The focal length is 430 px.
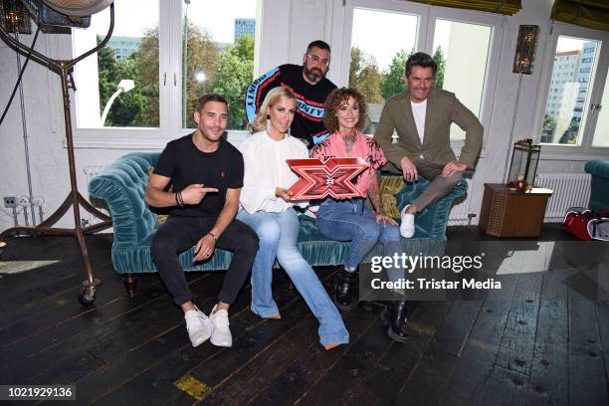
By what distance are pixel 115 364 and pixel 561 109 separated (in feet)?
17.2

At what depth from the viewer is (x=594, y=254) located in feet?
13.3

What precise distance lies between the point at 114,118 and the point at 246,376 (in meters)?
2.75

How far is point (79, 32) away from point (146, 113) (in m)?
0.82

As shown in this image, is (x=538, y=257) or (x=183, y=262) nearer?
(x=183, y=262)

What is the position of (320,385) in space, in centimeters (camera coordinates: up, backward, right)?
(-86, -202, 8)

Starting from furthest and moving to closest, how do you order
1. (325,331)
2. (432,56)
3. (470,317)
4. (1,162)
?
(432,56)
(1,162)
(470,317)
(325,331)

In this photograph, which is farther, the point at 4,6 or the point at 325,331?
the point at 4,6

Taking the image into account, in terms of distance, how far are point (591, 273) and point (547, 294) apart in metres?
0.78

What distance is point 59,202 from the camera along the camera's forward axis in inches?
146

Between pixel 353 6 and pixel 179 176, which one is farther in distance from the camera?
pixel 353 6

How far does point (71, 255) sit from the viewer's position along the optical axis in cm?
330

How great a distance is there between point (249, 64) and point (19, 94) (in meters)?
1.89

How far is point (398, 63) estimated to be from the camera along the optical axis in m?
4.38

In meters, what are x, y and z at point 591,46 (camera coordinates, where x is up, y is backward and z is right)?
(1.81, -4.95, 3.31)

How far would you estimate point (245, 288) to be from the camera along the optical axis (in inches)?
116

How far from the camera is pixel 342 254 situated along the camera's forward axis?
9.36 ft

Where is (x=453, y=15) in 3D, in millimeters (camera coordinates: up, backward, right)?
(1874, -4293, 1486)

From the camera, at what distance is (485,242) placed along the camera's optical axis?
4328 millimetres

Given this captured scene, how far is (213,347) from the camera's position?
2.25m

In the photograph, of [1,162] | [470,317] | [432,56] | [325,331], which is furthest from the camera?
[432,56]

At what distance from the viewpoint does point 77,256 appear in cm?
329

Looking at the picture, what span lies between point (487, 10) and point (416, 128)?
2.00 m
